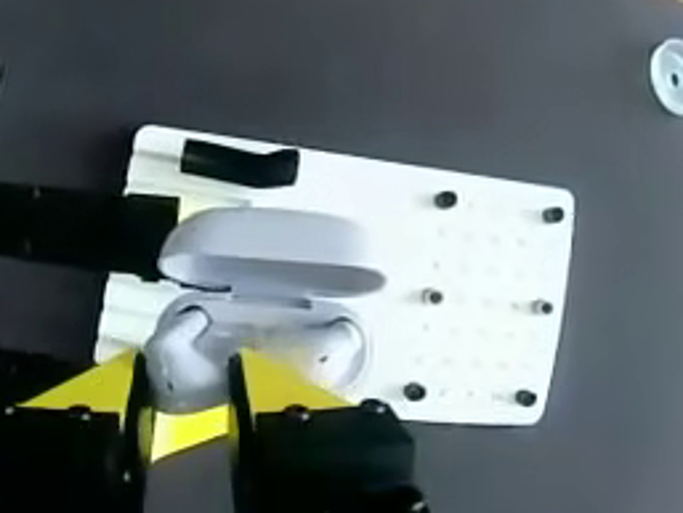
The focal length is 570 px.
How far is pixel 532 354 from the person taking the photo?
364 mm

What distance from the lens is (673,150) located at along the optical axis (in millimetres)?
394

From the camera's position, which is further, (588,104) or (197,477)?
(588,104)

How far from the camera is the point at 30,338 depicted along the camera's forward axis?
0.322 meters

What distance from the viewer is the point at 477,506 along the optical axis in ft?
1.191

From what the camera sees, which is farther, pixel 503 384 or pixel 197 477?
pixel 503 384

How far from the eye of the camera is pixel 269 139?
34.7cm

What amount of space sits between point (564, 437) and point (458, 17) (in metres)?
0.307

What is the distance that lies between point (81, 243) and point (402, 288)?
0.246 m

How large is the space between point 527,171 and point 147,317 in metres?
0.266

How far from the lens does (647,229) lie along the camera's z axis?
38.7 cm

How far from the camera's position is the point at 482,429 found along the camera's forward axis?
36.4 cm

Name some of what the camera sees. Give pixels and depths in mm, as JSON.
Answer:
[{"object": "open case", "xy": [280, 336], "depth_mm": 114}, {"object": "small white earbud", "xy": [182, 352], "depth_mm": 108}]

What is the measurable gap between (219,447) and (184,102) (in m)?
0.224

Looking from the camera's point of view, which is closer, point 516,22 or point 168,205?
point 168,205

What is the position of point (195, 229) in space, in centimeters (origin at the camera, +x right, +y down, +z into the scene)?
(-2.9, -0.5, 11.0)

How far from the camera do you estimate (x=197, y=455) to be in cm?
33.6

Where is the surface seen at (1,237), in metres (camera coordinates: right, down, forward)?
(-0.085, -0.002, 0.124)
